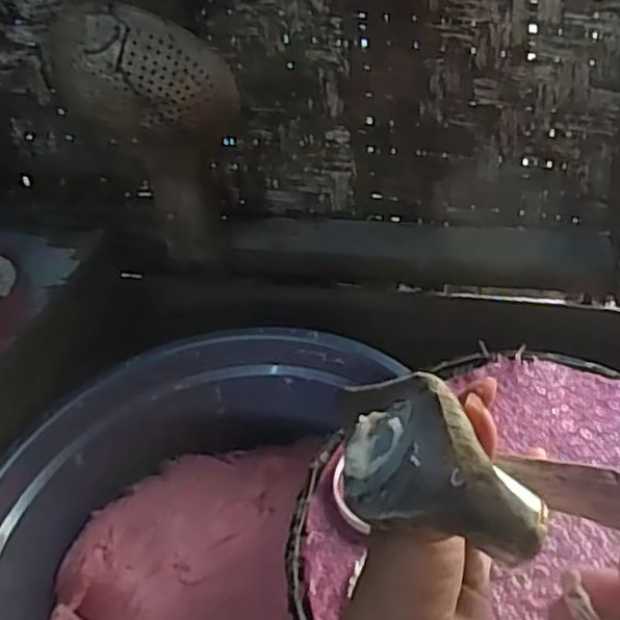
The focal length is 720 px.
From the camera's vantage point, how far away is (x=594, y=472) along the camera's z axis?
0.347m

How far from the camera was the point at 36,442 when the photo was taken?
0.703 m

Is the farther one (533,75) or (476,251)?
(476,251)

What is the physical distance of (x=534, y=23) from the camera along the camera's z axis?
71.4 cm

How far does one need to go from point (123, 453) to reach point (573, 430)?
1.408 ft

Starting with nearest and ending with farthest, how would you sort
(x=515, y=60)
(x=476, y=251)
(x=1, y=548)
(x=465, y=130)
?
1. (x=1, y=548)
2. (x=515, y=60)
3. (x=465, y=130)
4. (x=476, y=251)

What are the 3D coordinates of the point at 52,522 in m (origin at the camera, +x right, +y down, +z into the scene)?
(-0.225, 0.182, 0.719)

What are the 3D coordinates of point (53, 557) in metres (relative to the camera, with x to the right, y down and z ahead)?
(-0.224, 0.213, 0.723)

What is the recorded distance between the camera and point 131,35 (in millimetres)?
629

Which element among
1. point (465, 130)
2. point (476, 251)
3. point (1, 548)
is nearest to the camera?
point (1, 548)

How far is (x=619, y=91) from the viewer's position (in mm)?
732

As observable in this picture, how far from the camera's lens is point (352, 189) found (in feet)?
3.075

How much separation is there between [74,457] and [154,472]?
0.087 meters

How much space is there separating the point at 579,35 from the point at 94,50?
1.601ft

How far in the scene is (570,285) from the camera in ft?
3.037

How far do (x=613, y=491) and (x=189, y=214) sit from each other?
603mm

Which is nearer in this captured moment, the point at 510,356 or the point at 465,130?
the point at 510,356

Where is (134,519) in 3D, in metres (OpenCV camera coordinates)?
(-0.160, 0.190, 0.747)

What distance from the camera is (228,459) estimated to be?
787mm

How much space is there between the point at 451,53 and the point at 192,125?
304 millimetres

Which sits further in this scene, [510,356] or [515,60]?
[515,60]

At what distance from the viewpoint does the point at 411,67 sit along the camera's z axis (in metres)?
0.805

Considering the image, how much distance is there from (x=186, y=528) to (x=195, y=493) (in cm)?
3.6
